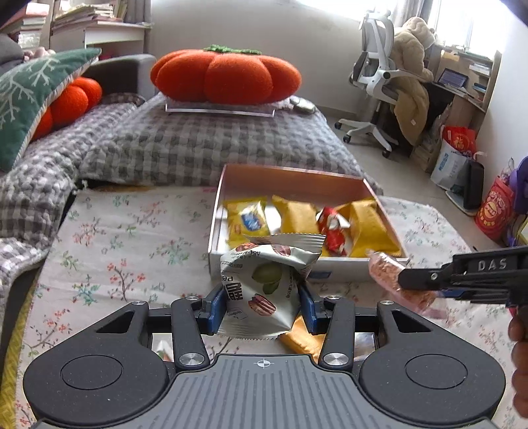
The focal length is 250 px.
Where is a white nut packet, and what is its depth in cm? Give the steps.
Location: (261, 273)
Opposite edges: (270, 338), (273, 235)
Size in the image = √((273 - 270)² + (338 - 235)²) = 103 px
True size ≈ 5.6 cm
Depth = focal length · true size / size in the image = 250 · 5.6 / 103 = 13.6 cm
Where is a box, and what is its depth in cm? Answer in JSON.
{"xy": [319, 188], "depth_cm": 42.8}
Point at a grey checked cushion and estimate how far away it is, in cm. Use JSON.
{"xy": [154, 146], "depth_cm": 38.4}
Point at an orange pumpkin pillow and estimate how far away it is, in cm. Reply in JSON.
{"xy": [222, 75], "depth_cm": 40.9}
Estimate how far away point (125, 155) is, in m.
0.371
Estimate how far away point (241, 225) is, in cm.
32.0
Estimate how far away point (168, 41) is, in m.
1.535
